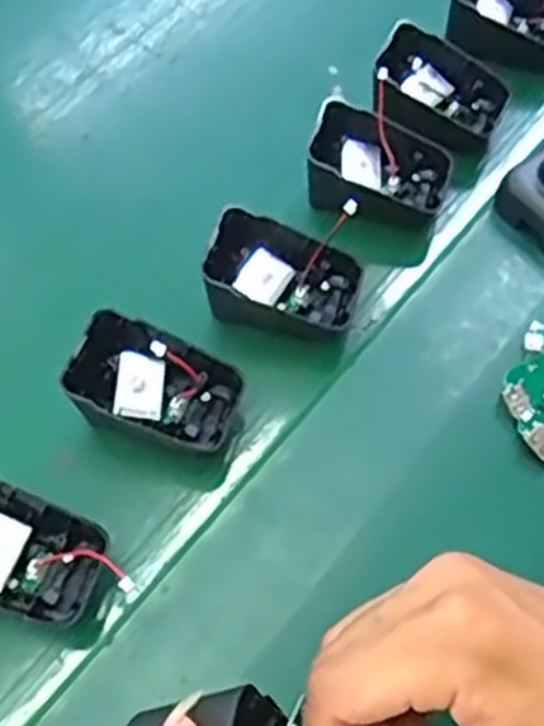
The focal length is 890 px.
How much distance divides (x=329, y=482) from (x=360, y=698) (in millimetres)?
136

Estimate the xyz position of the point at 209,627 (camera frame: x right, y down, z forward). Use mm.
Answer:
(-24, 101, 339)

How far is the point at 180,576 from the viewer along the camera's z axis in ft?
1.149

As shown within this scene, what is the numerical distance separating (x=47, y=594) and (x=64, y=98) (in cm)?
29.8

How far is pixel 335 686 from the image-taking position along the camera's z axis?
9.32 inches

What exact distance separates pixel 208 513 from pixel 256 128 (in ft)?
0.724

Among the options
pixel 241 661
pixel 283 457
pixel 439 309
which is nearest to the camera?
pixel 241 661

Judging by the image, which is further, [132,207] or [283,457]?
[132,207]

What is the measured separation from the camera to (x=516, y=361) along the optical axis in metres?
0.394

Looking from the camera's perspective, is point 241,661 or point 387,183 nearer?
point 241,661

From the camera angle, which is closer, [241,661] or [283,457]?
[241,661]

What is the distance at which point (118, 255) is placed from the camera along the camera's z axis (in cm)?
53.8

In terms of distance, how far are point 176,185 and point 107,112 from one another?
0.181 ft

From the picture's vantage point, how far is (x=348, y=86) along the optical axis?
19.72 inches

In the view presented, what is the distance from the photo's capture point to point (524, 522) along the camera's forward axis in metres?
0.353

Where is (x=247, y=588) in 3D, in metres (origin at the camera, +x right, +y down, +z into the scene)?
(-0.009, 0.088, 0.347)

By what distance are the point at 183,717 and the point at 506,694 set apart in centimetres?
8.4

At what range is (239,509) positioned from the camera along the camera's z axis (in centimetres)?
36.2

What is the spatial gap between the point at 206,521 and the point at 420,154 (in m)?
0.208

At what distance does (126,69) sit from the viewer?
51.4 centimetres

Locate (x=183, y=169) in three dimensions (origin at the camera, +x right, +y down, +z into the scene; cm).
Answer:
(-4.9, -10.8, 51.2)

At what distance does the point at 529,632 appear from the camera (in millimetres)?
229

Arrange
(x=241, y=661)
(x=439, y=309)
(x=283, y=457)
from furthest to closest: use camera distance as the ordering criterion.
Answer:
1. (x=439, y=309)
2. (x=283, y=457)
3. (x=241, y=661)
